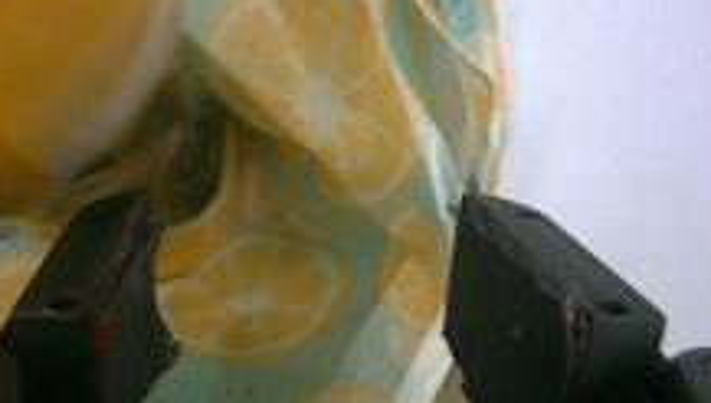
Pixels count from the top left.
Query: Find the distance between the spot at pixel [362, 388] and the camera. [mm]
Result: 146 mm
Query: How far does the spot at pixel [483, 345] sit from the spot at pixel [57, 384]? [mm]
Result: 54 mm
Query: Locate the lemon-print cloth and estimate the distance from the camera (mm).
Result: [316, 240], 169 mm
